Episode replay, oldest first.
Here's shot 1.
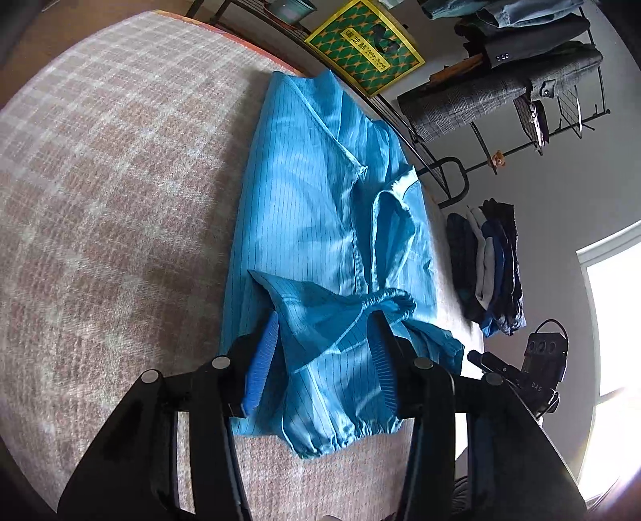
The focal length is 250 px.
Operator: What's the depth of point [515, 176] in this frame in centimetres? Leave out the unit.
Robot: 119.9
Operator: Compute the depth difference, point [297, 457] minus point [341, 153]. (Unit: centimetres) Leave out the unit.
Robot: -12.4
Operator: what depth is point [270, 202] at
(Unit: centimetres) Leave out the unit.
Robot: 18.6
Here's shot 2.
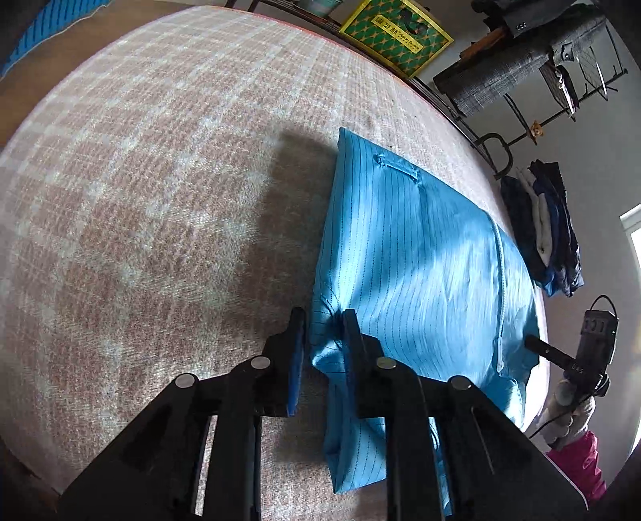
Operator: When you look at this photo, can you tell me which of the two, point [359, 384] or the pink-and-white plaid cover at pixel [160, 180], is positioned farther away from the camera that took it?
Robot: pink-and-white plaid cover at pixel [160, 180]
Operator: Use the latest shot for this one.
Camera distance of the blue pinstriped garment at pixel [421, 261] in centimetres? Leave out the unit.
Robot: 14.8
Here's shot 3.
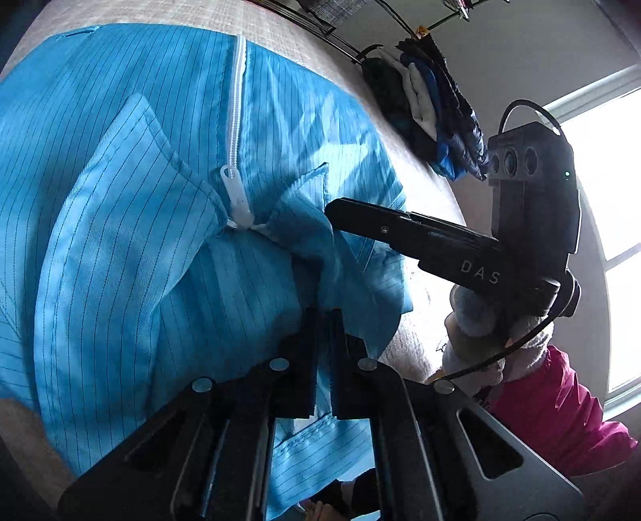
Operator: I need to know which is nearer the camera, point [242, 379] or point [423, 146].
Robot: point [242, 379]
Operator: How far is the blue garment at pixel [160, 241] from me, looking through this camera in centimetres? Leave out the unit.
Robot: 7.1
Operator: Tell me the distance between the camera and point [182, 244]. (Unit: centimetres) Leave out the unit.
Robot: 7.7
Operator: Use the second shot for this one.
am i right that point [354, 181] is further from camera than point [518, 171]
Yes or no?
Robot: no
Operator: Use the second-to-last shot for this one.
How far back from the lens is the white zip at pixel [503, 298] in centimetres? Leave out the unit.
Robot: 18.7
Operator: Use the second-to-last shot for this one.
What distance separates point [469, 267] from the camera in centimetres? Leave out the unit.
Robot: 17.1
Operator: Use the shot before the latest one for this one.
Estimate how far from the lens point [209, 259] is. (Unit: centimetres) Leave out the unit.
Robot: 11.7
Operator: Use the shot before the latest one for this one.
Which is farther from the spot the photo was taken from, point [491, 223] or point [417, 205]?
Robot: point [491, 223]
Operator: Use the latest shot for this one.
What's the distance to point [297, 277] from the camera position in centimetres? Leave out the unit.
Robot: 12.5
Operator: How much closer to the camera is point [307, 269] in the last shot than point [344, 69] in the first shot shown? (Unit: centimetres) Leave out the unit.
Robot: 55.4
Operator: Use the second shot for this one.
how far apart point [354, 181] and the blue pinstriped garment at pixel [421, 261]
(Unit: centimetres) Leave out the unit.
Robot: 6.5
